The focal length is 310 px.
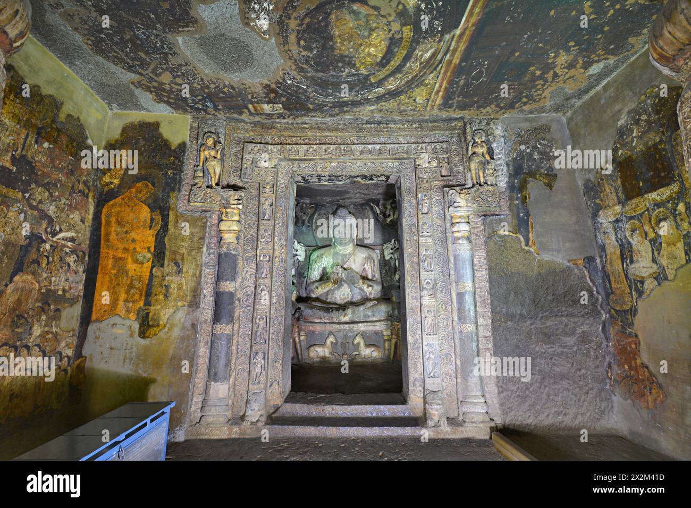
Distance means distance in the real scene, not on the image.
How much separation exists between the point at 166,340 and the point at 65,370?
103 cm

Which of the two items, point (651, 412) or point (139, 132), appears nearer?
point (651, 412)

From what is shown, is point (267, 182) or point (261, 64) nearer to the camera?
point (261, 64)

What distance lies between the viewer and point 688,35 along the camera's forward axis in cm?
224

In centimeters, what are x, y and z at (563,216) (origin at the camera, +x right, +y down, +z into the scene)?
(284, -49, 402)

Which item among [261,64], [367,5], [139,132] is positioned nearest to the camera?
[367,5]

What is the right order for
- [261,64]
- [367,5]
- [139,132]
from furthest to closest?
[139,132]
[261,64]
[367,5]

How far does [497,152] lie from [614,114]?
1239mm

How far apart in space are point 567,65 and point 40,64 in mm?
5666

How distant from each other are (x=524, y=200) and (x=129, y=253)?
5171mm

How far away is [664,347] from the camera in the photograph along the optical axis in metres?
3.04

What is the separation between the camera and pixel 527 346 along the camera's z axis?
3.74 metres

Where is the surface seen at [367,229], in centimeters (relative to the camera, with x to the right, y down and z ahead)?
(50, -56, 706)

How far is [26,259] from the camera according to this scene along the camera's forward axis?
3068 mm

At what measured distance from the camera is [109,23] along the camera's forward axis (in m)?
2.97

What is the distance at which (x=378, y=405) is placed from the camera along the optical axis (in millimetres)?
3740

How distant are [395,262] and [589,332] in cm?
359

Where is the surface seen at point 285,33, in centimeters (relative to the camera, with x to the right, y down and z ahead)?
(-60, -219, 306)

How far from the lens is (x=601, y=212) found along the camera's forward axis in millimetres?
3781

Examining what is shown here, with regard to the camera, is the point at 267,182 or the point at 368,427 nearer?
the point at 368,427

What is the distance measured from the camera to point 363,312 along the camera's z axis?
5754mm

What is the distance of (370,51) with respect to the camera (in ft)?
10.7

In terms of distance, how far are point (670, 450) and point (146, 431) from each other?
4.83 metres
